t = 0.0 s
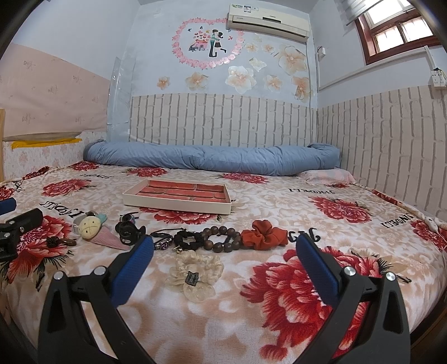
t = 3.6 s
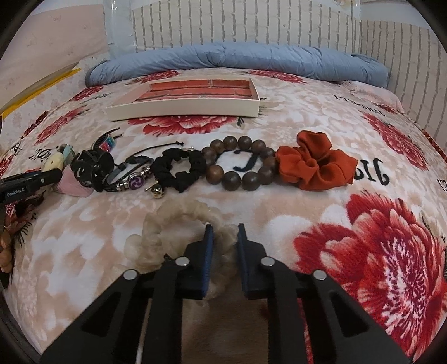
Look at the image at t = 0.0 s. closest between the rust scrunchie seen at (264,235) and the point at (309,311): The point at (309,311)
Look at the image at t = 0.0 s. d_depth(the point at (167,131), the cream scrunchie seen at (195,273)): 49.3 inches
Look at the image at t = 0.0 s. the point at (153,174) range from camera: 35.6 inches
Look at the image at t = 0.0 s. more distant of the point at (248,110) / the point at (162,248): The point at (248,110)
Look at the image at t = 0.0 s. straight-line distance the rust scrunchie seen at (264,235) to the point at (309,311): 7.3 inches
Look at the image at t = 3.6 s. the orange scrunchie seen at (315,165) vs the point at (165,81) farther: The point at (165,81)
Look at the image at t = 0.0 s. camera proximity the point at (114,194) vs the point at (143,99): The point at (114,194)
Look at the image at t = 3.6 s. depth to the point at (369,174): 7.2 inches
